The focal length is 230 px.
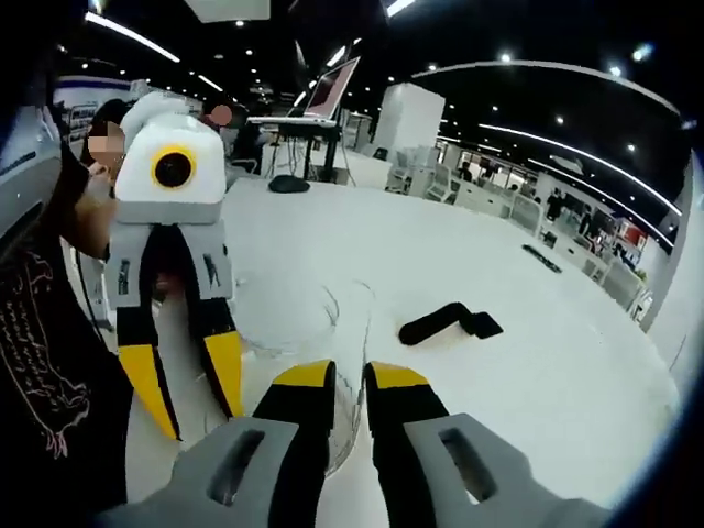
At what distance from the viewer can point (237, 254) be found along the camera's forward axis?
24.1 centimetres

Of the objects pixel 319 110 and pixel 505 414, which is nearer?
pixel 505 414

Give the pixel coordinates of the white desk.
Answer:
[572,363]

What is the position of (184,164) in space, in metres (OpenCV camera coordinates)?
(-0.095, -0.056, 0.099)

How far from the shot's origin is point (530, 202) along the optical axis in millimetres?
1754

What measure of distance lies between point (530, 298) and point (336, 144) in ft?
2.68

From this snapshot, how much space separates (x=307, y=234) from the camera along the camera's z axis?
1.054 ft

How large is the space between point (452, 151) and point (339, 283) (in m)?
5.43

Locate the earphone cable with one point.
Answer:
(366, 331)

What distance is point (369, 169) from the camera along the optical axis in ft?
7.07

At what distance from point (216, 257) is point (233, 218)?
212 millimetres

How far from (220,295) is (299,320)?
72mm

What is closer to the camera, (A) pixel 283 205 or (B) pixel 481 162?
(A) pixel 283 205

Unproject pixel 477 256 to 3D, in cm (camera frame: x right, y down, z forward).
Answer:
(24.1, -1.1, 39.1)

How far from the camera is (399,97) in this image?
3.69m

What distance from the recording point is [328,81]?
686 mm

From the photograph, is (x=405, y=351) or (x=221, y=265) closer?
(x=221, y=265)

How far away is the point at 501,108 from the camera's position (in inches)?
122.19

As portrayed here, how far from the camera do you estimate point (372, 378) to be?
0.300 ft
